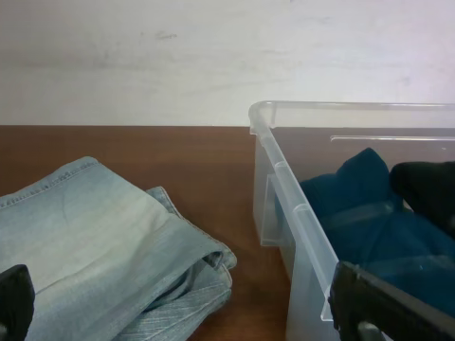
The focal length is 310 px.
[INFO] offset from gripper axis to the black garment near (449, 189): right: 238 millimeters / down: 63 millimeters
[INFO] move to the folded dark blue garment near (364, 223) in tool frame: right: 152 millimeters / down: 81 millimeters / forward: 142 millimeters
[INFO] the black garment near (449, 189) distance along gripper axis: 168 millimeters
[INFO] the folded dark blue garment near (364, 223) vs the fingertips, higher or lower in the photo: higher
